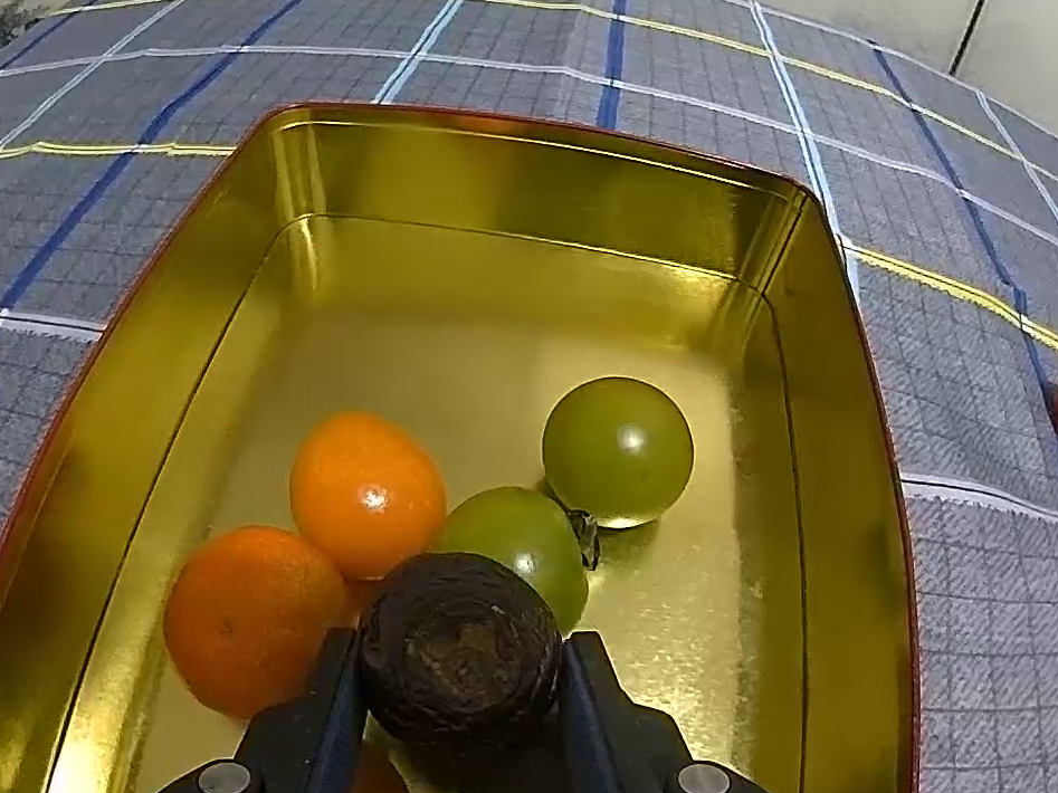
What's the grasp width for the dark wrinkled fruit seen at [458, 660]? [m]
approx. 0.032 m

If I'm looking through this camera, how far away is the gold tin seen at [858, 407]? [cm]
approx. 14.4 cm

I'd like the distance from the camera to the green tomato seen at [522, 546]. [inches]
approx. 5.2 in

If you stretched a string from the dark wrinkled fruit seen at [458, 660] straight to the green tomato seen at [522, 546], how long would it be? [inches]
approx. 1.3 in

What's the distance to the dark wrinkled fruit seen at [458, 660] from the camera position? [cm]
approx. 10.4 cm

